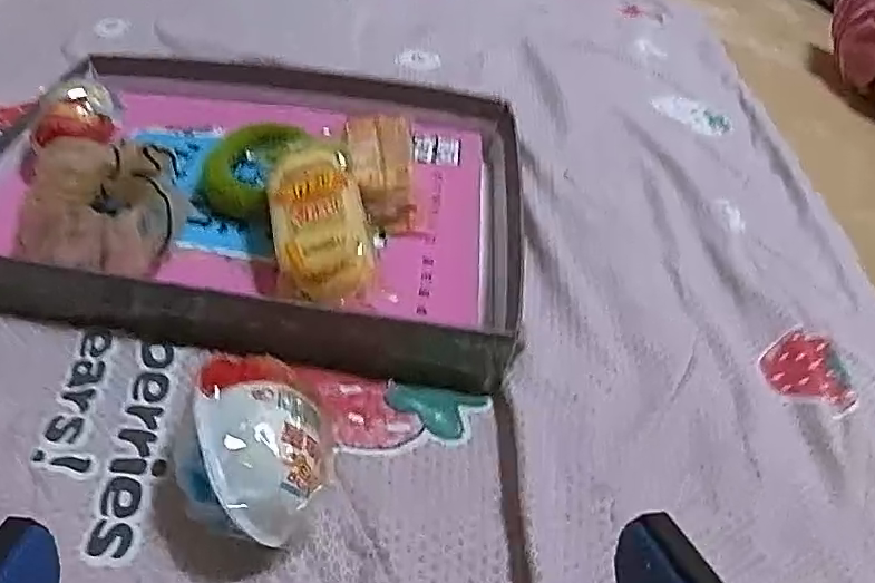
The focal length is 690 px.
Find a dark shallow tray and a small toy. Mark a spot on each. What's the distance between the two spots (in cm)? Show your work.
Dark shallow tray: pixel (468, 358), depth ≈ 28.3 cm
Small toy: pixel (313, 197), depth ≈ 31.9 cm
Offset across the image ≈ 9.9 cm
Depth offset = 31.9 − 28.3 = 3.6 cm
Total distance = √(offset across the image² + depth offset²) = √(9.9² + 3.6²) = 10.5 cm
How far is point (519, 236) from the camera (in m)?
0.33
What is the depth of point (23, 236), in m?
0.32
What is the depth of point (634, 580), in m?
0.10
